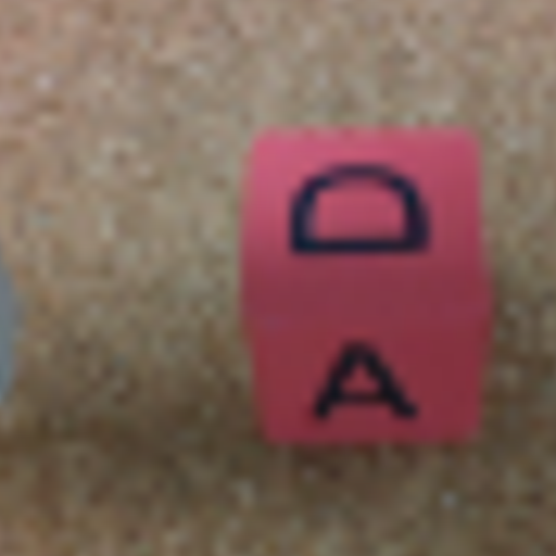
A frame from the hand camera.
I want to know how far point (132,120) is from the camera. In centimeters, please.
25.4 centimeters

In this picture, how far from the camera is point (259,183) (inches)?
7.7 inches

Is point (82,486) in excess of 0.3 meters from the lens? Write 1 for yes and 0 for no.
0

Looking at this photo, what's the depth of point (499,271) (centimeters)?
22.9 centimeters

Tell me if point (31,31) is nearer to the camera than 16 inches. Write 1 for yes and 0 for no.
1

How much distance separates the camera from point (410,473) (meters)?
0.206 meters

